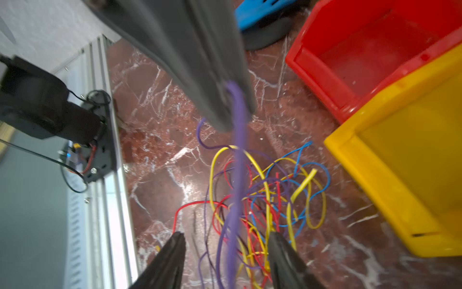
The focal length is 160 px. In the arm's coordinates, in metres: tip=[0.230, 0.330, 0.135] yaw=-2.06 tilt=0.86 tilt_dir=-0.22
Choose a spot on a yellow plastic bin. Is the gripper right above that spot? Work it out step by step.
Yellow plastic bin: at (397, 145)
Spot straight below the gripper: (256, 224)
Error right in the picture ≈ 0.168 m
Error up in the picture ≈ 0.083 m
Picture right, in the arm's axes = (cos(yaw), sin(yaw)) = (cos(-2.06), sin(-2.06)) = (-0.470, -0.883)
Picture up, in the arm's axes = (-sin(yaw), cos(yaw)) = (0.883, -0.470)
Move = error right × picture right + error up × picture up = 0.168 × (-0.470, -0.883) + 0.083 × (0.883, -0.470) = (-0.006, -0.187) m
Goal = tip + move = (0.230, 0.330) + (-0.006, -0.187) = (0.224, 0.143) m
Length of the move = √((-0.006)² + (-0.187)²) = 0.187 m
Lined up (within 0.02 m)? 0.187 ≥ 0.02, so no
